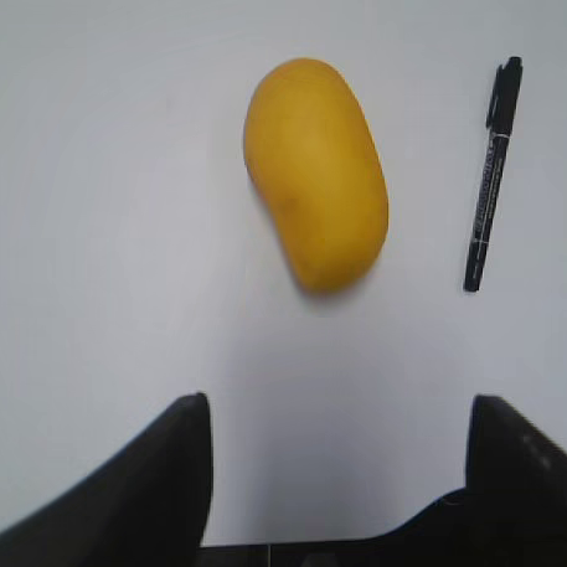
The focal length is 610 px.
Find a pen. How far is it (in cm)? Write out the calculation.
Location: (508, 77)
Opposite edges: (467, 291), (511, 57)
Apparent span = √((511 - 467)² + (291 - 57)²) = 238 px
True span ≈ 13.8 cm
Distance = focal length × true span / apparent span = 610 × 13.8 / 238 = 35.4 cm
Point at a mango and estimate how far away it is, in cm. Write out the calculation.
Location: (313, 161)
Opposite edges: (273, 69), (364, 274)
Apparent span = √((364 - 273)² + (274 - 69)²) = 224 px
True span ≈ 11.0 cm
Distance = focal length × true span / apparent span = 610 × 11.0 / 224 = 30.0 cm
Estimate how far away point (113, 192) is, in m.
0.33
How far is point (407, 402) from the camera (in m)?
0.33
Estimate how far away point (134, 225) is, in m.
0.32
